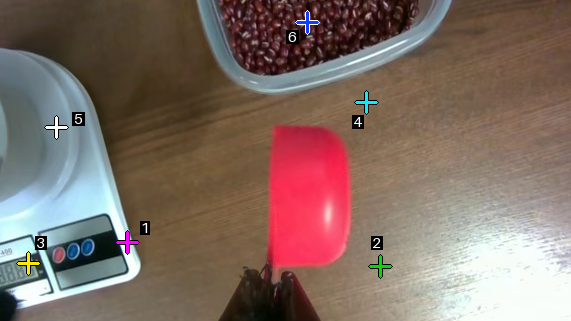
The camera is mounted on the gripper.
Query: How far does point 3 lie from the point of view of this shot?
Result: 27.8 centimetres.
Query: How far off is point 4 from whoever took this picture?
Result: 28.3 centimetres.
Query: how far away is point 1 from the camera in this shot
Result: 27.5 centimetres.
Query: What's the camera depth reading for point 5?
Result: 25.8 centimetres.
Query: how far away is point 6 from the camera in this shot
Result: 23.7 centimetres.
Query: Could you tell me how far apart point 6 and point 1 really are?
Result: 23.0 centimetres.
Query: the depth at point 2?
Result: 28.0 centimetres.
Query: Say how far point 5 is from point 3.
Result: 12.6 centimetres.
